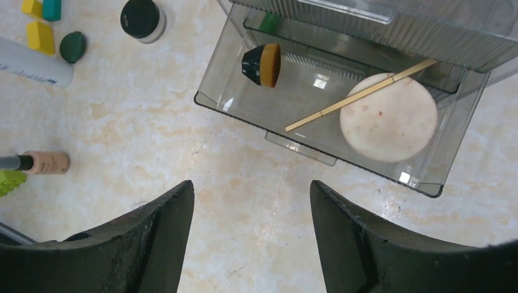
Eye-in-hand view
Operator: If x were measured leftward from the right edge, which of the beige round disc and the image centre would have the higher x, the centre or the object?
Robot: the centre
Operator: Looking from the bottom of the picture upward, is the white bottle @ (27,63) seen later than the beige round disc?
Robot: yes
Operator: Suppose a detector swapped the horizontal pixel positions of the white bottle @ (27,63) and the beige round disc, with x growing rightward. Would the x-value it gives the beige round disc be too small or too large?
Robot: too small
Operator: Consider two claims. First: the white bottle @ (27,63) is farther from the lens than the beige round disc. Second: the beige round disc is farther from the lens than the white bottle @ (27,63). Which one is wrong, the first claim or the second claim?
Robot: the second claim
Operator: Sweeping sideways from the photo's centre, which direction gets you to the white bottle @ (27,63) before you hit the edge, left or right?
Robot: left
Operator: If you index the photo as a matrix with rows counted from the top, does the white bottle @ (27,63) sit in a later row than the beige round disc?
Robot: no
